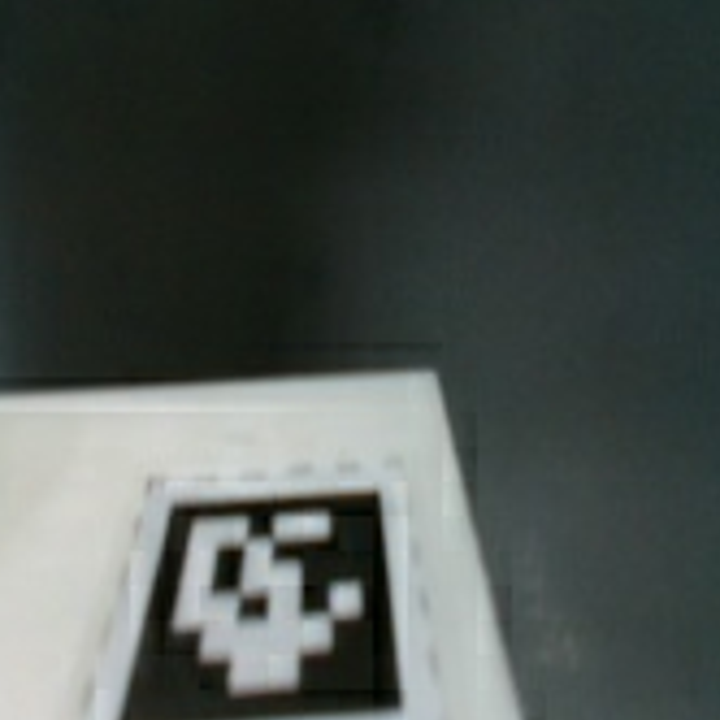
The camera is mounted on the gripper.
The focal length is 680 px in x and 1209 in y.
Q: Check whether the distance from the camera to the point at (518,457) is below 10 inches.
A: yes
Q: please estimate depth for the point at (97,323)
A: roughly 5 inches
Q: What's the depth to the point at (232,54)?
A: roughly 5 inches
Q: What's the z-distance of the point at (487,318) from the camera?
A: roughly 5 inches
